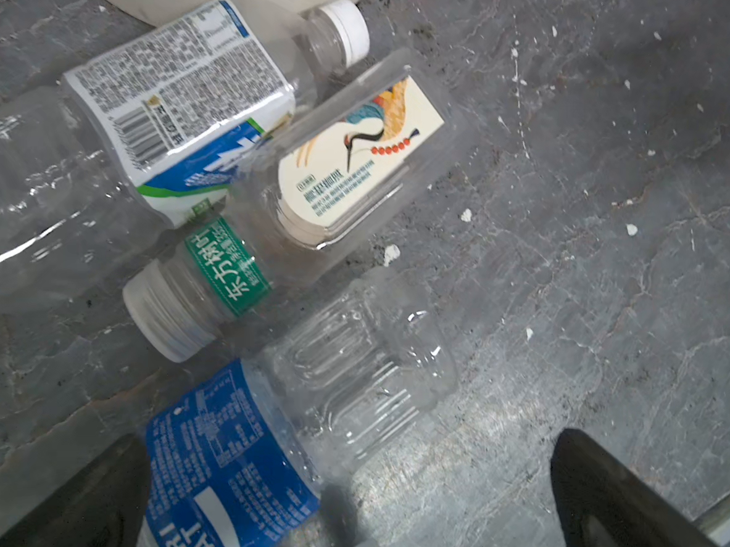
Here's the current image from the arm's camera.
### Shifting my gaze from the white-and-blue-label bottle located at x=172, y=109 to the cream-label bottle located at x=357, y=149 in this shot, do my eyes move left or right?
Right.

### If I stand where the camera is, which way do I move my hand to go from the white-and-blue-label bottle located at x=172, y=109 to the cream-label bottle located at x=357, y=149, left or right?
Right.

